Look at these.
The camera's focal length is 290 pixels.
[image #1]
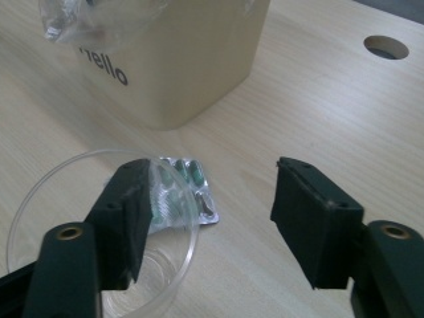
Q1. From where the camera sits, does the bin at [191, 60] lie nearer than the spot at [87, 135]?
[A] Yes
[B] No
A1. [A]

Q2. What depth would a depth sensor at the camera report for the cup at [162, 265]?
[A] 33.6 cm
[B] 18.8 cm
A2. [B]

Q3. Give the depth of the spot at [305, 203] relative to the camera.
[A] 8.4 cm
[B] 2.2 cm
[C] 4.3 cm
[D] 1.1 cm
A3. [A]

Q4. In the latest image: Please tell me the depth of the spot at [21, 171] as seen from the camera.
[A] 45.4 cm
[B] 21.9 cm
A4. [B]

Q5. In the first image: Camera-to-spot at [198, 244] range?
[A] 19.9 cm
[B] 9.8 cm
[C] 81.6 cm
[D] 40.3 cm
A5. [A]

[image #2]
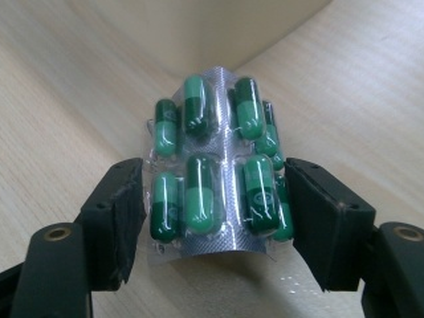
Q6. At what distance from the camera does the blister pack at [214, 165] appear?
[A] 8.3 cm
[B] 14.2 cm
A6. [A]

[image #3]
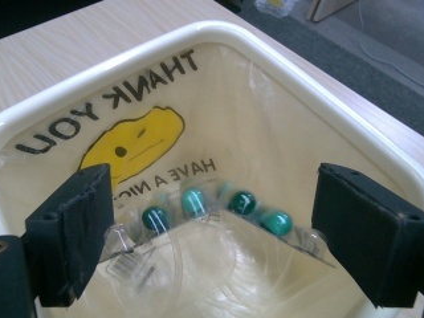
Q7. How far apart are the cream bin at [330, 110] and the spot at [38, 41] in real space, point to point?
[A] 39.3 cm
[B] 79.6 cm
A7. [A]

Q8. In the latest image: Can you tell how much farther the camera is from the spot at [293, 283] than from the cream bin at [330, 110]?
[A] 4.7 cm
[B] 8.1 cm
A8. [B]

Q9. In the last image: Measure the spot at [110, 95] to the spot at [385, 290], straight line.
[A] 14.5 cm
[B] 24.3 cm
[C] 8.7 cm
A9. [A]

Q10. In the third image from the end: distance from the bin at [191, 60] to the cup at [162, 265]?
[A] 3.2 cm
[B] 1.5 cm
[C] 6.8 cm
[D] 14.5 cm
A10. [D]

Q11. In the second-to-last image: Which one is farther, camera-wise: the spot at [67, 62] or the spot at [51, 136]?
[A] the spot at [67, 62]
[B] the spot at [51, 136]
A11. [A]

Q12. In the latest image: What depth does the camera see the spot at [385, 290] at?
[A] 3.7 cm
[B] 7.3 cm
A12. [B]

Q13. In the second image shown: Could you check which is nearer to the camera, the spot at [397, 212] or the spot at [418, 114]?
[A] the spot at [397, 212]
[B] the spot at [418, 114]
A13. [A]

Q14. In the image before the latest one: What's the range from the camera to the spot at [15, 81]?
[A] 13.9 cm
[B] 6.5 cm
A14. [A]

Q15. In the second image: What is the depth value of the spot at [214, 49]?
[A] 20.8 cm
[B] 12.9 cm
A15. [B]

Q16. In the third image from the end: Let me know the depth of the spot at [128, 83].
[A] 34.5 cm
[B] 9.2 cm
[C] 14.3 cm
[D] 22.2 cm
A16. [D]

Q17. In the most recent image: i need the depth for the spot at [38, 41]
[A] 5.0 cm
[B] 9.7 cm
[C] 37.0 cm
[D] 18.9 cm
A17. [C]

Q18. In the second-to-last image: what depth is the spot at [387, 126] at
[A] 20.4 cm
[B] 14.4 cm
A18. [B]

